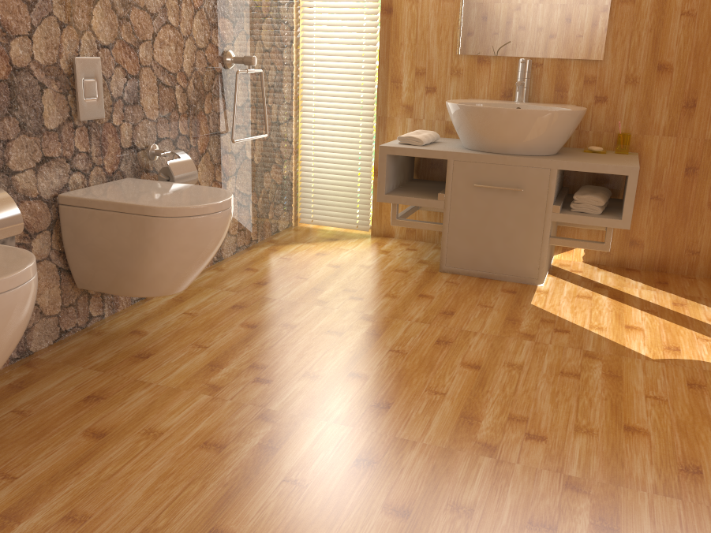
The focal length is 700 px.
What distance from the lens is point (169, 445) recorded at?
1.80 m

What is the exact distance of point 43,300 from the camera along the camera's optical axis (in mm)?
2271

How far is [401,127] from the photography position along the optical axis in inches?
146

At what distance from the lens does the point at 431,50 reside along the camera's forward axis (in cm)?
354

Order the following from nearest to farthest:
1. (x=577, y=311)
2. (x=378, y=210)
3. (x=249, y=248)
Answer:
(x=577, y=311) < (x=249, y=248) < (x=378, y=210)

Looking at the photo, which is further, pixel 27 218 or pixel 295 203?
pixel 295 203

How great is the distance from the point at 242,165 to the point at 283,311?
94 centimetres

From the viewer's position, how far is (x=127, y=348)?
2.36 metres

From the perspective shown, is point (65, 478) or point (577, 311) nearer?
point (65, 478)

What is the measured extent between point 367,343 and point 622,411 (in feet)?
2.85

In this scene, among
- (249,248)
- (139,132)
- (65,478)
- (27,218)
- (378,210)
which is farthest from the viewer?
(378,210)

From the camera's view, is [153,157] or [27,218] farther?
[153,157]

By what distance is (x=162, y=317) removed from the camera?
8.69ft

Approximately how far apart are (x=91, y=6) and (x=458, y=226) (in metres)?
1.76

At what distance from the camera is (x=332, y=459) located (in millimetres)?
1769

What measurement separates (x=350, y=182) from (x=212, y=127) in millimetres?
1030

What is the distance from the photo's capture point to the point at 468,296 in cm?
300

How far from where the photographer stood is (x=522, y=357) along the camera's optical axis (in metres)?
2.40

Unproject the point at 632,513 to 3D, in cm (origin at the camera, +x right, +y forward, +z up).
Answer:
(64, 159, -57)

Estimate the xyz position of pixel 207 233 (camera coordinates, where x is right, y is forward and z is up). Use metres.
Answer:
(-0.47, 2.24, 0.10)

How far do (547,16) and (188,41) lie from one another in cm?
167

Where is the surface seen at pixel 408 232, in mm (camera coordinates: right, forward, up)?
(291, 3846, 184)

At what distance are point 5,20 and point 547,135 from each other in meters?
2.09
